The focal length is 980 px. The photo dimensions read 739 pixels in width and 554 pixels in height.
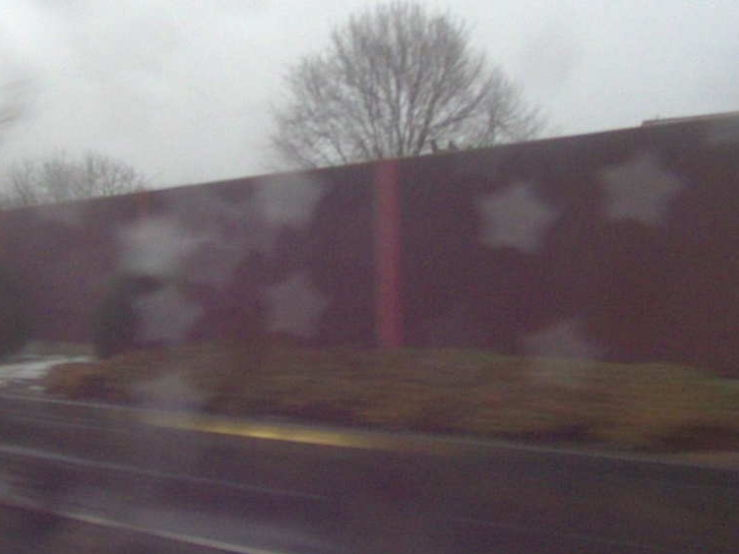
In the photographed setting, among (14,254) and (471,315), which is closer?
(14,254)

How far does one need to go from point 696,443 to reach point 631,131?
4.10 metres

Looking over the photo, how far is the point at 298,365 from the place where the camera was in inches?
439

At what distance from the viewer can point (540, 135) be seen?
12071 mm

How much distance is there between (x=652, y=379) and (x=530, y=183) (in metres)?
3.61

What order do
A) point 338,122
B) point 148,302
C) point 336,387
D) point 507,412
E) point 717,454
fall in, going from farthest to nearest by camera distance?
point 338,122 > point 148,302 > point 336,387 > point 507,412 > point 717,454

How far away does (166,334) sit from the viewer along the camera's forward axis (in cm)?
1477

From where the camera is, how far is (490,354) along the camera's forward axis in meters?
10.8

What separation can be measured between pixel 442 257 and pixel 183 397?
389cm

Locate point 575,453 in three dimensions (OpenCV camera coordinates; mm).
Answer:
(1749, 1494, 8912)

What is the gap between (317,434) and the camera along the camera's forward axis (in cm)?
980

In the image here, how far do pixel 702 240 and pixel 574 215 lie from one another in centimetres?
151

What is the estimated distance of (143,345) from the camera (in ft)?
48.0

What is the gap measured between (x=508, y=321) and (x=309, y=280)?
346cm

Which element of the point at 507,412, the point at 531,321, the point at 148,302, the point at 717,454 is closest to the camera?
the point at 717,454

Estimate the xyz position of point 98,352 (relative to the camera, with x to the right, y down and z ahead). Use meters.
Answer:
(-4.27, 1.17, 15.07)

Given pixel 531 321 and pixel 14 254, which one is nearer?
pixel 14 254

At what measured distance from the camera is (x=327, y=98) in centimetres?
4721

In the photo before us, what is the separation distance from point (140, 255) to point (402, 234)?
21.1 ft

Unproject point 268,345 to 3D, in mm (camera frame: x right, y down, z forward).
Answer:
(-1366, 892, 12991)

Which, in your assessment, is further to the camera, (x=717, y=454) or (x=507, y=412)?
(x=507, y=412)

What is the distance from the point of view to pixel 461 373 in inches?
399

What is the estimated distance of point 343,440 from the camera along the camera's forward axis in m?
9.58
